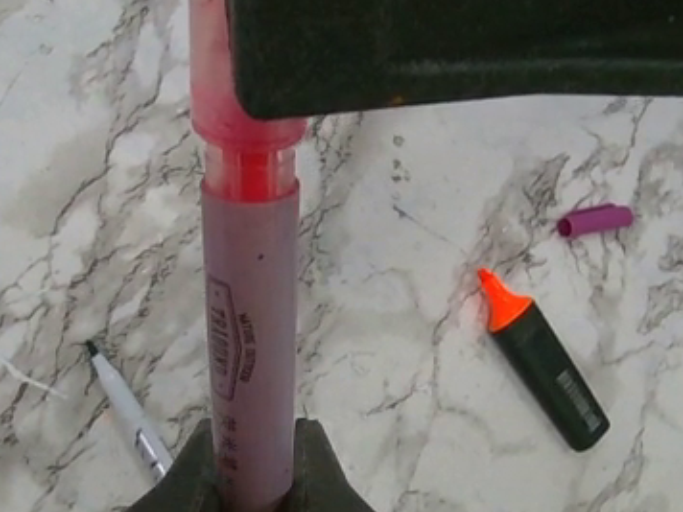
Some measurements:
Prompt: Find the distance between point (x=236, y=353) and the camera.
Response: 3.5 inches

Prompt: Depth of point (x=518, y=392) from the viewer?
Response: 14.1 inches

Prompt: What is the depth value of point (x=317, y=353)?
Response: 12.6 inches

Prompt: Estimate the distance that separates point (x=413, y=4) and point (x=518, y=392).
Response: 12.4 inches

